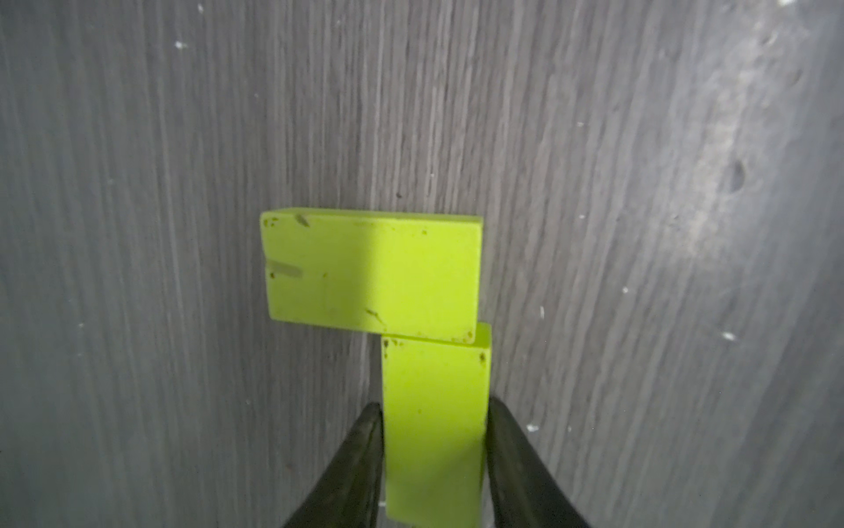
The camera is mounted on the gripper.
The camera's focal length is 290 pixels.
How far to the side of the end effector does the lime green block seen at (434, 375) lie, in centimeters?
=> Right: 0.1 centimeters
